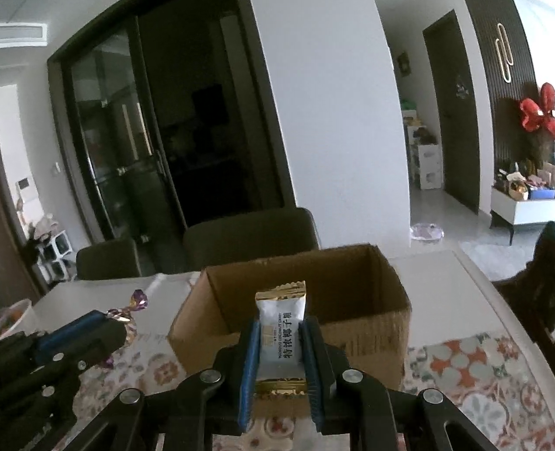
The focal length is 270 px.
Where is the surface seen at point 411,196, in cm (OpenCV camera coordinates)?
(165.0, -39.5, 303.8)

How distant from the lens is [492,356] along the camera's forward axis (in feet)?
0.830

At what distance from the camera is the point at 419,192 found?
3.098m

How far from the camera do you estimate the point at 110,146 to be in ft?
5.029

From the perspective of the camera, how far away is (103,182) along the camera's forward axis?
163.8 centimetres

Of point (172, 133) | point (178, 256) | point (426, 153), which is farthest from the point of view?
point (426, 153)

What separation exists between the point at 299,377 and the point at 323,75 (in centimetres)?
130.7

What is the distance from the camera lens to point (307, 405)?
25.0 centimetres

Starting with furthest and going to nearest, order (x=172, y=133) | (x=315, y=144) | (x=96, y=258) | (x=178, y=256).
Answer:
(x=178, y=256)
(x=172, y=133)
(x=315, y=144)
(x=96, y=258)

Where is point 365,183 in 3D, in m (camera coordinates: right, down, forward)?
(0.440, -0.218, 1.298)

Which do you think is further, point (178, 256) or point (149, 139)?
point (178, 256)

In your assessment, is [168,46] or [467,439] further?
[168,46]

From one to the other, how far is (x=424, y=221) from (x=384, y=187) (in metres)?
1.388

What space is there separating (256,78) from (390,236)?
1.086m

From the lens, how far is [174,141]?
1.513 metres

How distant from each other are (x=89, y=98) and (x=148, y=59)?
536 mm

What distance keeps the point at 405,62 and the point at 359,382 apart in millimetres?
4385

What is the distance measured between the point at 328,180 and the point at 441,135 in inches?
97.99

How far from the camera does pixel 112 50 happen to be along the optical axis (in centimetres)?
125.5

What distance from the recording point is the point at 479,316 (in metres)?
0.328

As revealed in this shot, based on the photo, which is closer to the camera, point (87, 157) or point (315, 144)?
point (315, 144)

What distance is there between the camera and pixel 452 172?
2.676 m

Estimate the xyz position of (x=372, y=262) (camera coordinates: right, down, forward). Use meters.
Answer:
(0.125, 0.048, 0.337)
